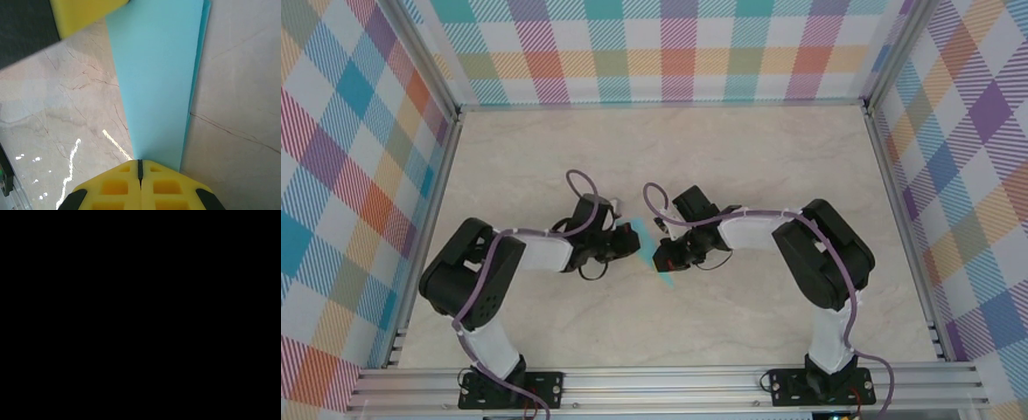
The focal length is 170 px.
- Can you measure the paper at column 153, row 87 to the surface at column 18, row 173 in centimetres? Round it.
- 28 cm
- Please determine how far apart the surface at column 219, row 36 and the surface at column 61, row 68 are. Measure in centimetres. Round it.
- 11 cm
- Range to the paper at column 153, row 87 in centimetres? Round it.
- 8 cm
